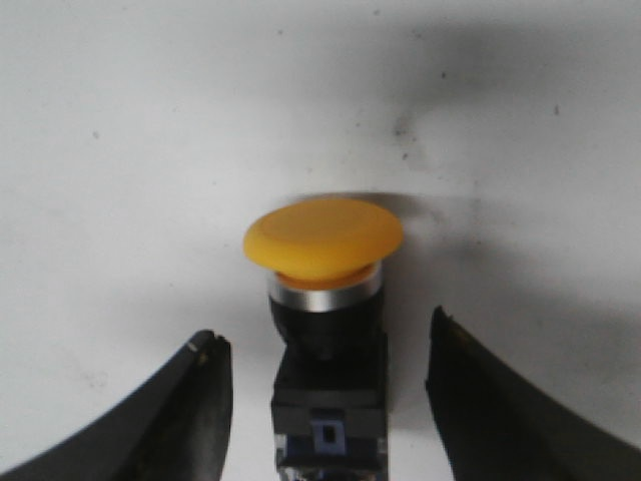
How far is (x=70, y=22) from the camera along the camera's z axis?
0.461 feet

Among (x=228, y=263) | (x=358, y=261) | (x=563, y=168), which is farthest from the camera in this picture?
(x=228, y=263)

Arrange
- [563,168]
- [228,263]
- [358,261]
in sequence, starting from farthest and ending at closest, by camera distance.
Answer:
[228,263] > [563,168] > [358,261]

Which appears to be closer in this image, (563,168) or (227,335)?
(563,168)

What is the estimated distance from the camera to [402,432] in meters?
0.160

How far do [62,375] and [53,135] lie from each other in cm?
8.3

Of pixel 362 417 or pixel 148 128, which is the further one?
pixel 148 128

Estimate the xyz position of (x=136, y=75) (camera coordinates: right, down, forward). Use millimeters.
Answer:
(-52, -44, 142)

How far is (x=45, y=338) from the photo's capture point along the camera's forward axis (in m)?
0.171

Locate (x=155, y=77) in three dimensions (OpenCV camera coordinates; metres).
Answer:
(-0.046, -0.043, 0.141)

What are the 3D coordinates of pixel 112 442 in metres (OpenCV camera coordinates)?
(-0.029, 0.030, 0.071)

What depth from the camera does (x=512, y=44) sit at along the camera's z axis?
125mm

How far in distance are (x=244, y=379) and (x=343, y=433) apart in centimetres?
5.1

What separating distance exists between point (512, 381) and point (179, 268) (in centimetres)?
10.6

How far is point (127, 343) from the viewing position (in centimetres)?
16.6

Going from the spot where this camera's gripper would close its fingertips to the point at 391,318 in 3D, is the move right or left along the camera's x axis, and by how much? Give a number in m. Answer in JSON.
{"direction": "right", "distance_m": 0.019}

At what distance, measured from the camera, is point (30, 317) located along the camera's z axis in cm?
16.9

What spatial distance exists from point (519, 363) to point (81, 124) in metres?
0.148

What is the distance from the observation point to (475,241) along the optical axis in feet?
0.458

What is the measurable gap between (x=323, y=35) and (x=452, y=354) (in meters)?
0.087

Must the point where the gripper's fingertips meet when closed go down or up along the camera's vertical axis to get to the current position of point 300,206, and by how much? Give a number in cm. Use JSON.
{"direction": "up", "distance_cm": 3.8}

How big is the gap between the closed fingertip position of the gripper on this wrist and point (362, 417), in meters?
0.016

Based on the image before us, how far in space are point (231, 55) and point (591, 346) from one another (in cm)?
13.1

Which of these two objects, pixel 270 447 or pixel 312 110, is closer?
pixel 312 110

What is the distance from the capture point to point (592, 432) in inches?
2.75

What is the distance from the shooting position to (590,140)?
12.8 cm

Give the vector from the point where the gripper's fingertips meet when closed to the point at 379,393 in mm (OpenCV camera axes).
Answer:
(12, 7, 2)
